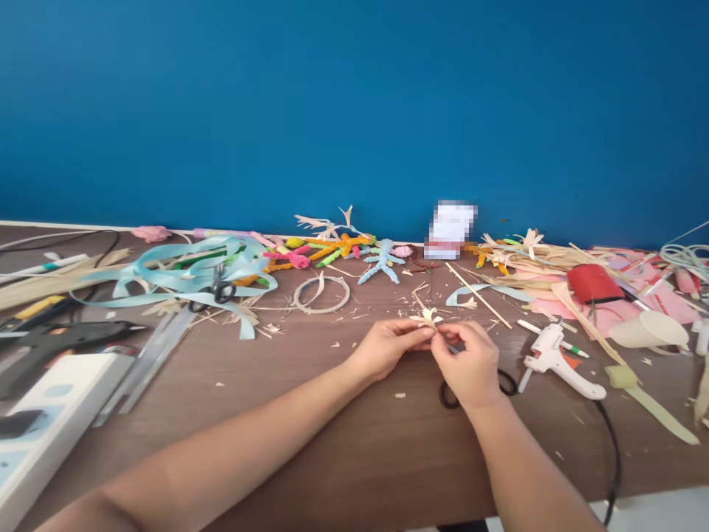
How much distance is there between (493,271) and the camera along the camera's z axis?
0.445 metres

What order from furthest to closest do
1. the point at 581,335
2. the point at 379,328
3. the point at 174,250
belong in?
the point at 174,250 → the point at 581,335 → the point at 379,328

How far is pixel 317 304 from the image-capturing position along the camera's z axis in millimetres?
410

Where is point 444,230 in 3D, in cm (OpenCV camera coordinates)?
(16.1, -8.6, 40.4)

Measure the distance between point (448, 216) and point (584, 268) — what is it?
297mm

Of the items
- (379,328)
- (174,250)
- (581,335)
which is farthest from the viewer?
(174,250)

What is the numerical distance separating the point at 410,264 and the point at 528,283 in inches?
9.27

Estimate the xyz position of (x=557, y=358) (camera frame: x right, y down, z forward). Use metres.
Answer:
(0.294, 0.184, 0.295)

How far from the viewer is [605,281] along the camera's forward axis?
1.097ft

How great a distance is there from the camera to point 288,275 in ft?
1.514

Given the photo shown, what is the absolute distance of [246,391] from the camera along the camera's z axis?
1.073 ft

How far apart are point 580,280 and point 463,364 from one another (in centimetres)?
33.8

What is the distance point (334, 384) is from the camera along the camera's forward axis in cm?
27.6

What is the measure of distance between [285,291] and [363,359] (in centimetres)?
21.1

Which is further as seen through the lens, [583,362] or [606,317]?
[606,317]

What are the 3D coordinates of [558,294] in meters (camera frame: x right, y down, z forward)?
(0.383, 0.073, 0.378)

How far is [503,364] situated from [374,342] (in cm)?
21.4

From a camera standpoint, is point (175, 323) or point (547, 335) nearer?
point (547, 335)

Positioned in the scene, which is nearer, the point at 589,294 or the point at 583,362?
the point at 583,362

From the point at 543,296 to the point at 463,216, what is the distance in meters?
0.255

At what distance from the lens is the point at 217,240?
0.466m

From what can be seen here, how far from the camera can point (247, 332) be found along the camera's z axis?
1.255 ft

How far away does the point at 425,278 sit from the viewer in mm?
440
